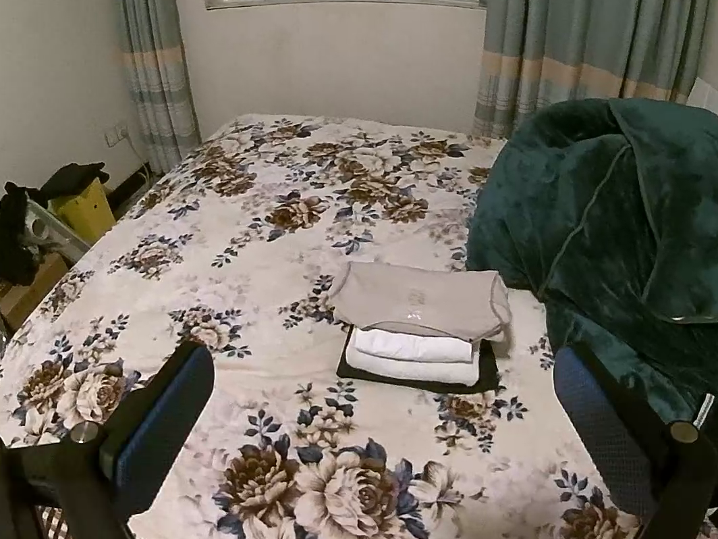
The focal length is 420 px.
[INFO] the beige garment located at (x=466, y=306) camera distance: 70.3 centimeters
[INFO] the floral bedspread located at (x=320, y=502) camera distance: 56.3 centimeters
[INFO] d(the floral bedspread located at (x=320, y=502), the beige garment located at (x=466, y=306)): 42.1 centimeters
[INFO] length of the beige garment located at (x=466, y=306): 32.1 centimeters
